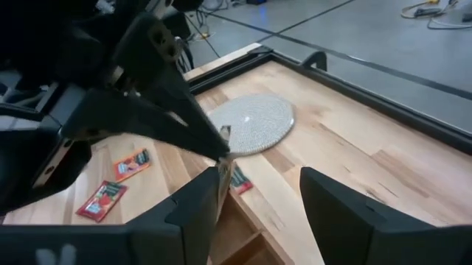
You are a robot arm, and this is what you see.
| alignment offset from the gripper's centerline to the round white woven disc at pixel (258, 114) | right by 33 millimeters, then down by 86 millimeters |
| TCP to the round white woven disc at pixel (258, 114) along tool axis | 401 millimeters |
